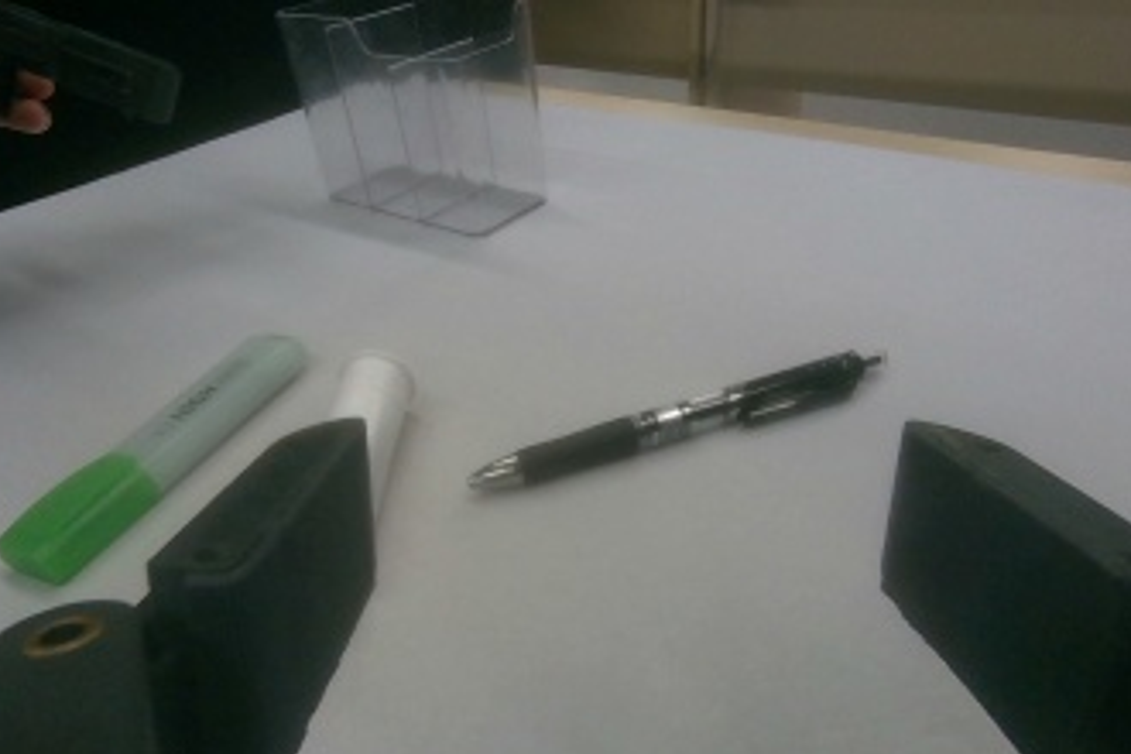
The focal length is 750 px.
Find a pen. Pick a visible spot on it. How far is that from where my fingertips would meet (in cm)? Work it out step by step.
Where the fingertips would meet: at (620, 455), depth: about 11.2 cm
Pen: at (94, 505), depth: about 22.2 cm
Ahead = object depth - fingertip depth = 22.2 - 11.2 = 11.0 cm
Right of the fingertips: about -14.9 cm
Down from the fingertips: about 2.2 cm
Total distance = sqrt(ahead^2 + right^2 + down^2) = sqrt(11.0^2 + (-14.9)^2 + 2.2^2) = 18.7 cm
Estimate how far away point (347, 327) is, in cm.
32.1
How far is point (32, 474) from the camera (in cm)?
25.7
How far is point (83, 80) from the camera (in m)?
0.307
